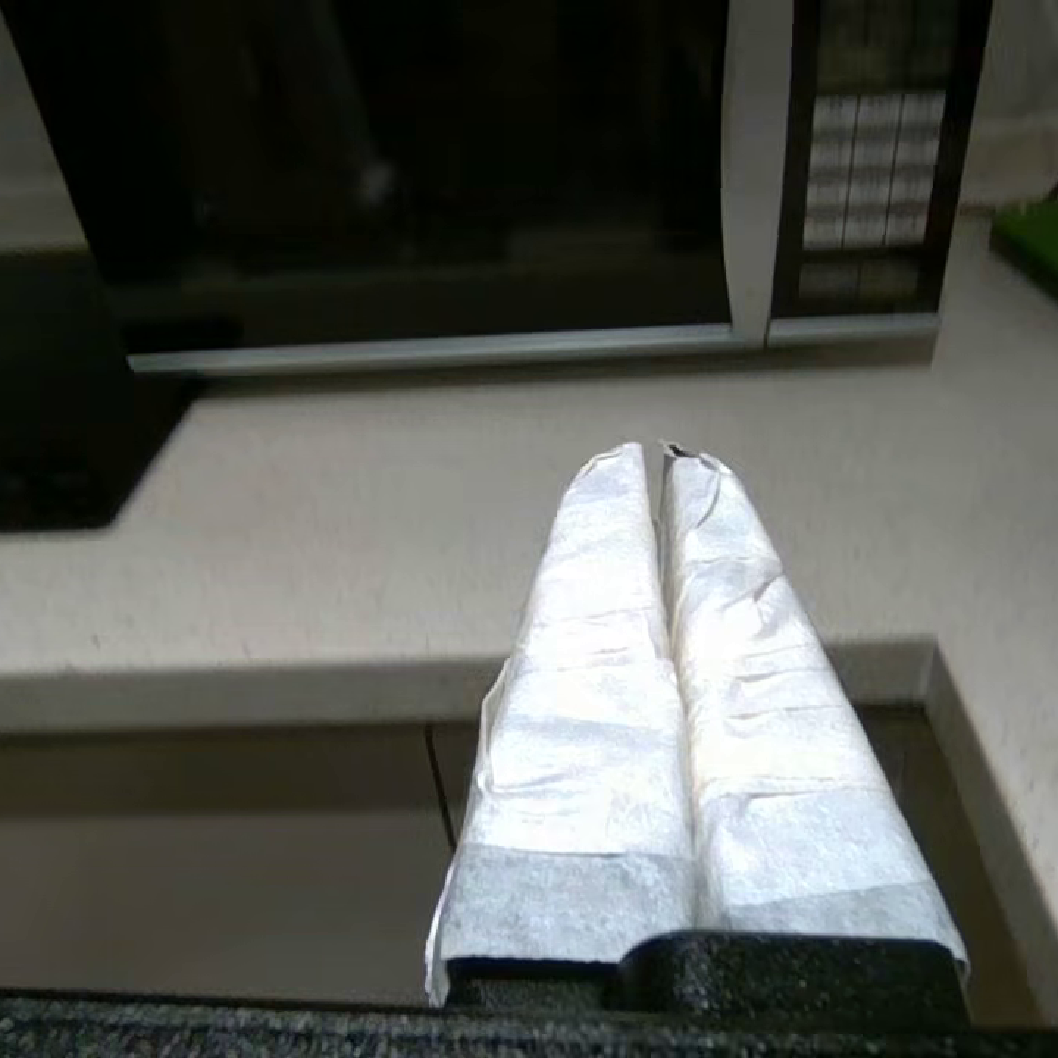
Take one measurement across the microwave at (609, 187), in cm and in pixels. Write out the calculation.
Physical size ≈ 47.6 cm
Endpoints: (68, 187), (957, 187)
Size in the image = 957 − 68 = 889 px
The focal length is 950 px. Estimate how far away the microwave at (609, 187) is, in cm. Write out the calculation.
Depth = focal length × physical size / size in the image = 950 × 47.6 / 889 = 50.9 cm
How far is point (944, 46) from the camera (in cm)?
45.5
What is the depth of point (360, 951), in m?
0.559
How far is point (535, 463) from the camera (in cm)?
51.6
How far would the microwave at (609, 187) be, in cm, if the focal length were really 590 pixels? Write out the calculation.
Depth = focal length × physical size / size in the image = 590 × 47.6 / 889 = 31.6 cm
